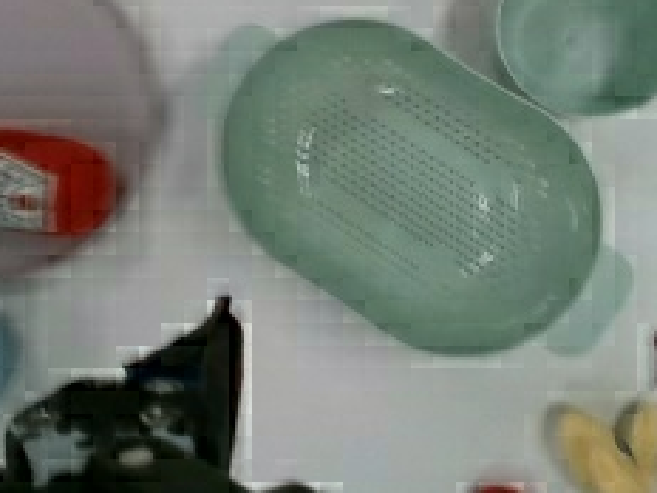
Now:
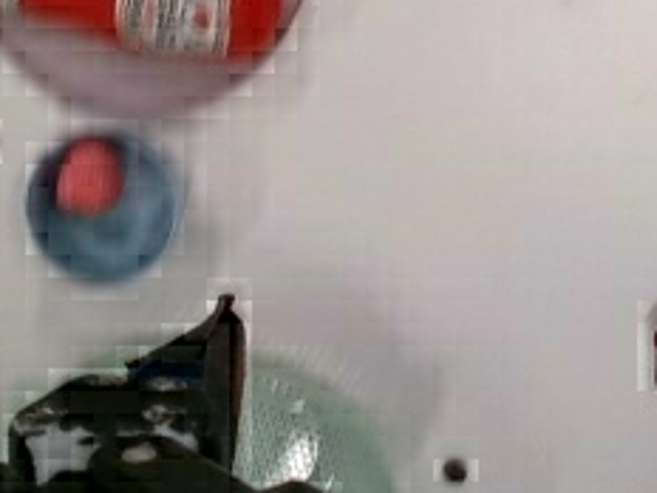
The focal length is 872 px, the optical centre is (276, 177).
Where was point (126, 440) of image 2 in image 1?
on the gripper
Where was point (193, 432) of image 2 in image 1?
on the gripper
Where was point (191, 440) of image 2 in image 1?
on the gripper
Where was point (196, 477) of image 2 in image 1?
on the gripper
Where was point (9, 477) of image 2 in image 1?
on the gripper
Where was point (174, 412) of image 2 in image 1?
on the gripper
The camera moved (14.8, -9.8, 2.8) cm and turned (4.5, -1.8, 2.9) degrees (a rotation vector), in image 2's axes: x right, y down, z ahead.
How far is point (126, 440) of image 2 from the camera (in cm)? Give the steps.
Match in image 1: it moves with the camera, so can't triangulate
Estimated depth ~ 10.5 cm
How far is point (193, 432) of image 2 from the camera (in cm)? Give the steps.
Match in image 1: it moves with the camera, so can't triangulate
Estimated depth ~ 11.1 cm
